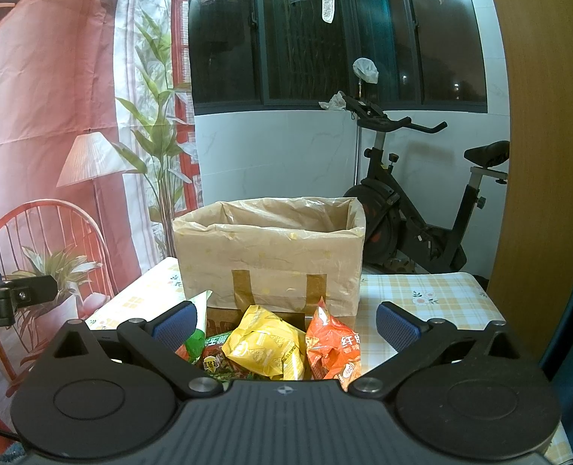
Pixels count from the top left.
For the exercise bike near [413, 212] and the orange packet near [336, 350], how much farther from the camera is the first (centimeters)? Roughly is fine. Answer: about 100 centimeters
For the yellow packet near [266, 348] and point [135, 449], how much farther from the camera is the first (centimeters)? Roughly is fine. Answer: about 28 centimeters
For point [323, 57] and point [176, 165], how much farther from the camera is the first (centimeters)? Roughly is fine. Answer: about 75 centimeters
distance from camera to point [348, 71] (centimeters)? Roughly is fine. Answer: about 175 centimeters
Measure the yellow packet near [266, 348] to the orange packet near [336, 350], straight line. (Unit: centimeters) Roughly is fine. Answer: about 8 centimeters
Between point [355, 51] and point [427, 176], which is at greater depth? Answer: point [355, 51]
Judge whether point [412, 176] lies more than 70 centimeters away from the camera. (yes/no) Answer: yes
